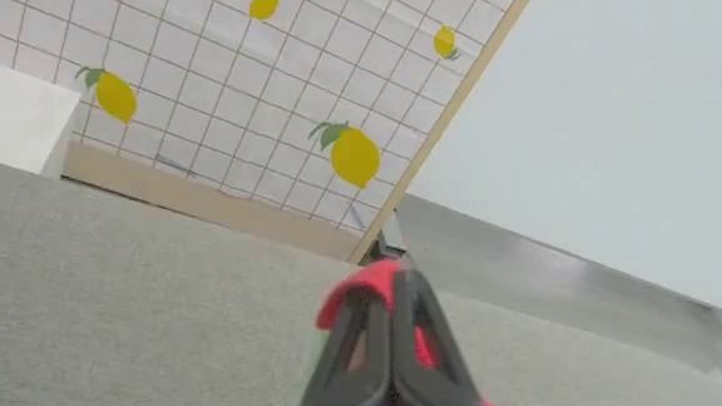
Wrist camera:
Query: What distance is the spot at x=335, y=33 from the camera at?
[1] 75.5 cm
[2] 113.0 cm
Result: [1]
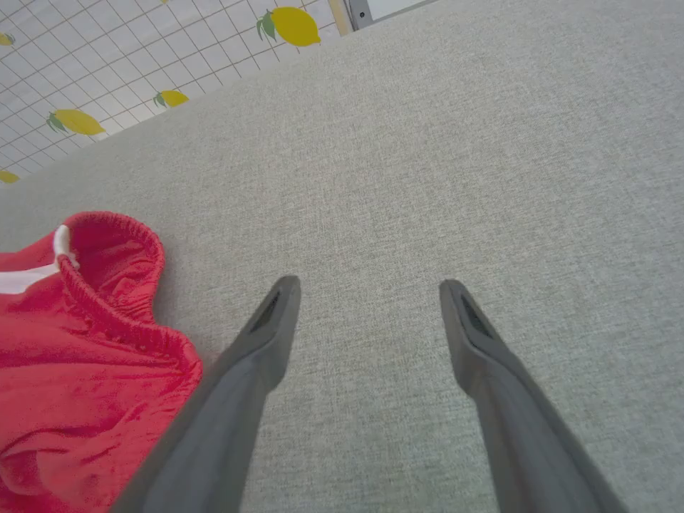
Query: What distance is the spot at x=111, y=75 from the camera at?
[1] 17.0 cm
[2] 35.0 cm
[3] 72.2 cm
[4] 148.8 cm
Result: [3]
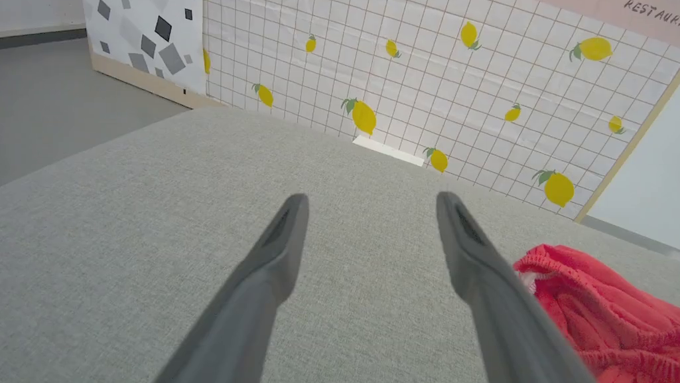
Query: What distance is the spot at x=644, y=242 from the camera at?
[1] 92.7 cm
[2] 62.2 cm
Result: [1]
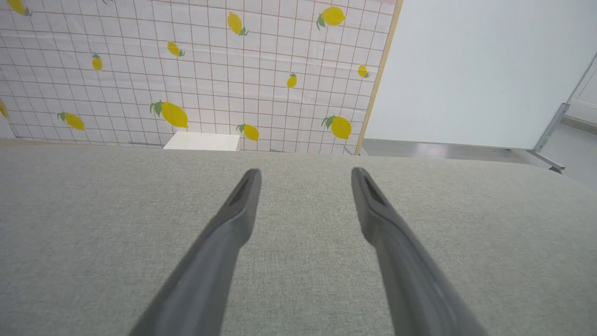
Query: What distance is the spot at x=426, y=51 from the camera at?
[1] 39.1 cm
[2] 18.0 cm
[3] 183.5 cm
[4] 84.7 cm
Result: [4]
